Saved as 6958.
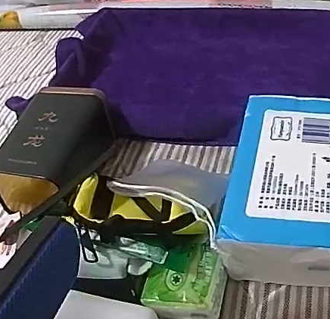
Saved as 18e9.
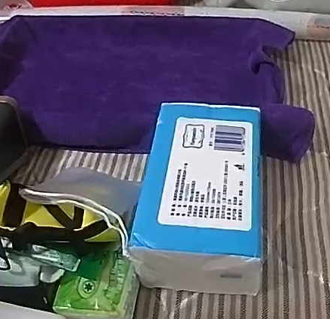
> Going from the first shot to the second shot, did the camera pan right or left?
Right
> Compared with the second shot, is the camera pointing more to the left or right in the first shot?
Left
